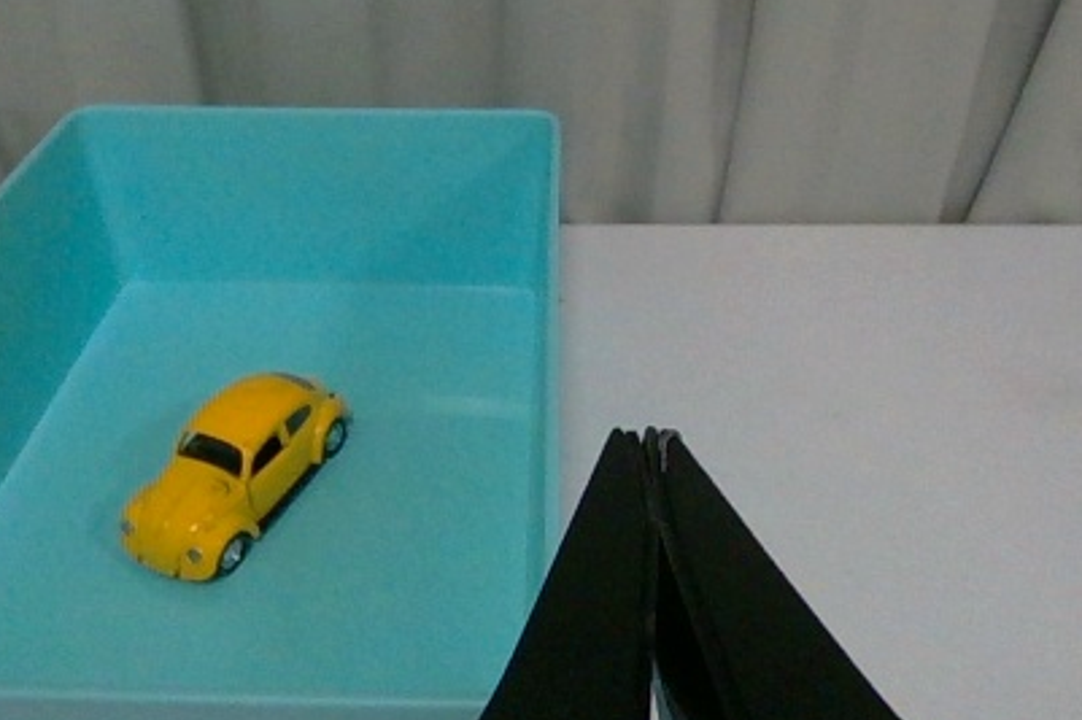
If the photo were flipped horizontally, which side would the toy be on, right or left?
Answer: right
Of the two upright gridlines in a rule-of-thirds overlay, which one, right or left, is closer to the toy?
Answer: left
